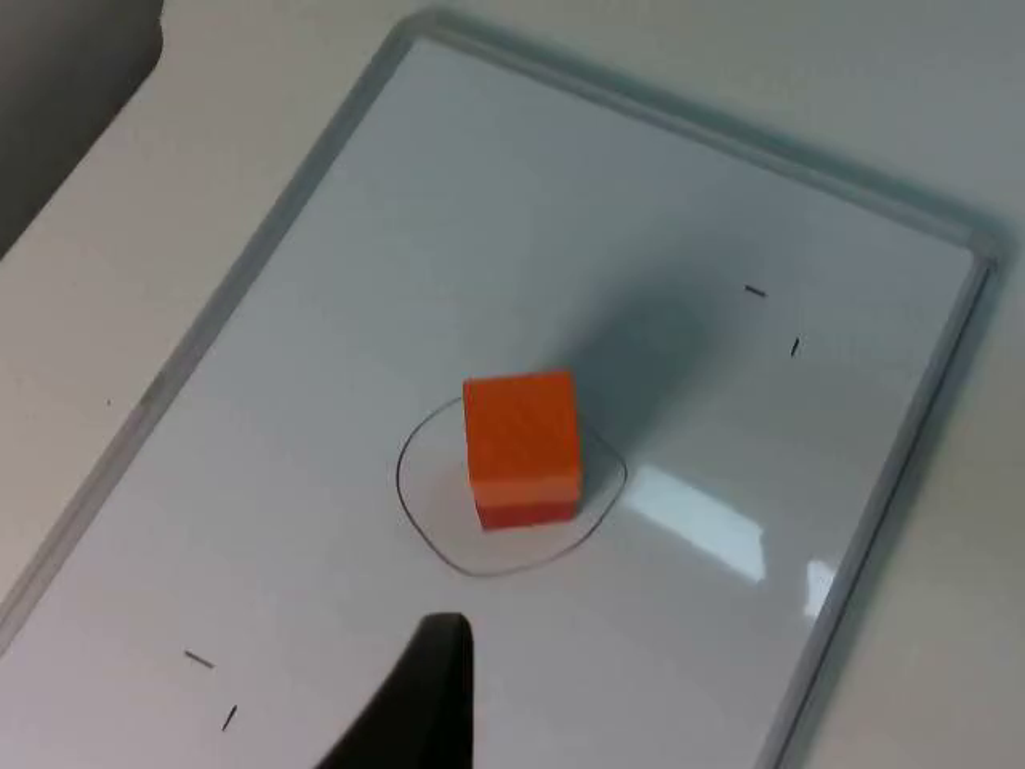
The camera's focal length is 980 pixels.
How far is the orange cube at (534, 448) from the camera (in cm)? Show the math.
True span: about 4.8 cm
Endpoints: (468, 455), (578, 444)
Span in pixels = sqrt((578 - 468)^2 + (455 - 444)^2) = 111 px
Distance from the camera = focal length * true span / span in pixels = 980 * 4.8 / 111 = 42.4 cm
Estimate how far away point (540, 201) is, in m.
0.587
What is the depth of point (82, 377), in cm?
57.2
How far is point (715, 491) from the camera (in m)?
0.521
